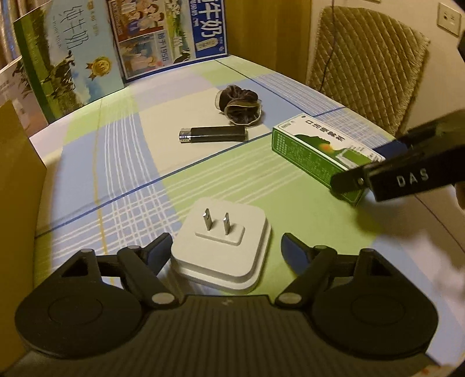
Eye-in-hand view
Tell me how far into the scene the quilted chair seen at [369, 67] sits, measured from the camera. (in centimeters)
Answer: Roughly 52.4 centimeters.
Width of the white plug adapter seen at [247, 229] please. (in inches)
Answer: Roughly 2.4 inches.
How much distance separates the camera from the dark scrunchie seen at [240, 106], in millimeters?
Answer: Roughly 258 millimeters.
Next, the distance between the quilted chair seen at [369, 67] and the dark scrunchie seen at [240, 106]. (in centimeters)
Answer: Roughly 60.1 centimeters.
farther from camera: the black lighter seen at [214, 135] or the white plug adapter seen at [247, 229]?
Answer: The black lighter.
